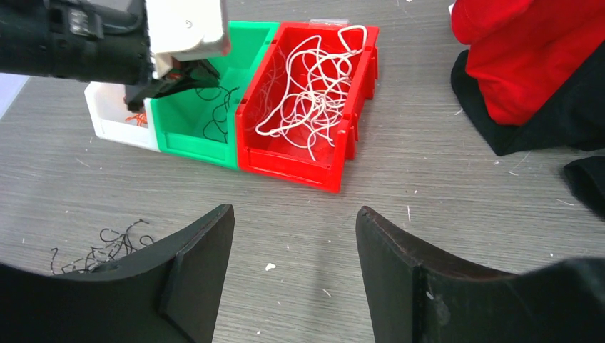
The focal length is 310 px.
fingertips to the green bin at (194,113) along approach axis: 0.26 meters.
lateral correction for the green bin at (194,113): Left.
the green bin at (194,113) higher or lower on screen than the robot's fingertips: Higher.
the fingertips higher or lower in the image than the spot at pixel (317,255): Higher.
